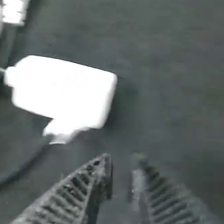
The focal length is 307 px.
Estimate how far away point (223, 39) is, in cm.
18.8
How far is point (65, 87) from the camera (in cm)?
15.7
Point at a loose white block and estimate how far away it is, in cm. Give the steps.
Location: (64, 93)
Opposite edges: (11, 90), (108, 114)
Size in the image = √((108 - 11)² + (114 - 90)²) = 100 px
Physical size ≈ 5.3 cm
Depth = focal length · physical size / size in the image = 307 · 5.3 / 100 = 16.3 cm
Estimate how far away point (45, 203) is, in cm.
9.8
